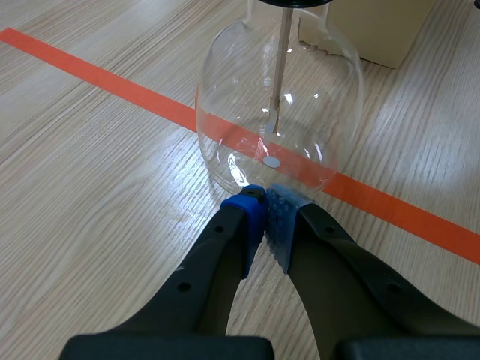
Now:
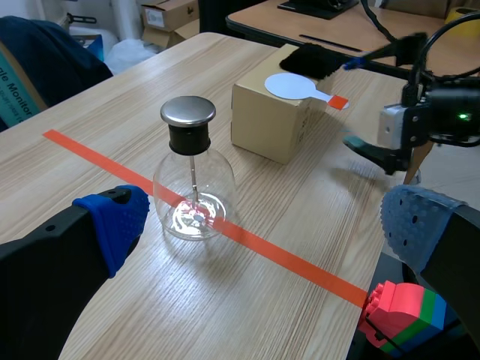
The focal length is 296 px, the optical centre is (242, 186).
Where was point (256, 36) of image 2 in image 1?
out of view
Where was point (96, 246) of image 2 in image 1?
on the gripper
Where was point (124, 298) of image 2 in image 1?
hidden
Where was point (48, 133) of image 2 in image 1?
[3, 34]
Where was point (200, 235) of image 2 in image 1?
hidden
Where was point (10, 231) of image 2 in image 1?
out of view
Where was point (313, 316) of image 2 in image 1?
out of view
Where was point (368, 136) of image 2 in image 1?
out of view
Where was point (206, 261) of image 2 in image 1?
hidden
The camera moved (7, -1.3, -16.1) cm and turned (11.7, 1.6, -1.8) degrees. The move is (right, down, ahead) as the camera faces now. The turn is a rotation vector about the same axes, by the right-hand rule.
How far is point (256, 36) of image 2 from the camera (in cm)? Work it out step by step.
In image 1: out of view, so can't triangulate
Depth ≈ 81.2 cm
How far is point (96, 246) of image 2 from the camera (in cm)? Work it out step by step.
In image 1: it moves with the camera, so can't triangulate
Depth ≈ 8.7 cm
